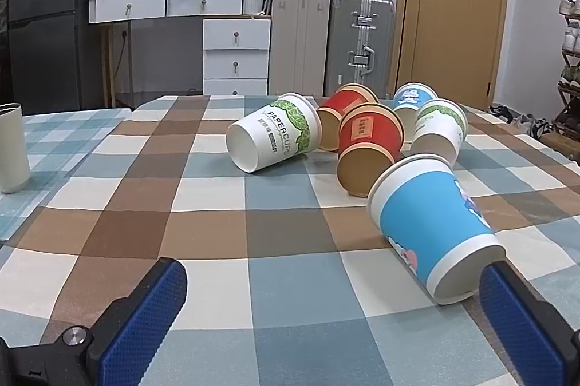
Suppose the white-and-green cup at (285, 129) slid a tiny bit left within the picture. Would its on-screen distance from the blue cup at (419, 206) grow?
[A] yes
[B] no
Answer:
A
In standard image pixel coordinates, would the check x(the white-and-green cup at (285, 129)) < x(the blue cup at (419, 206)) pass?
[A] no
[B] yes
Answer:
B
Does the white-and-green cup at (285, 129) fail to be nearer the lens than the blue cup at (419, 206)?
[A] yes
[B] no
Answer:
A
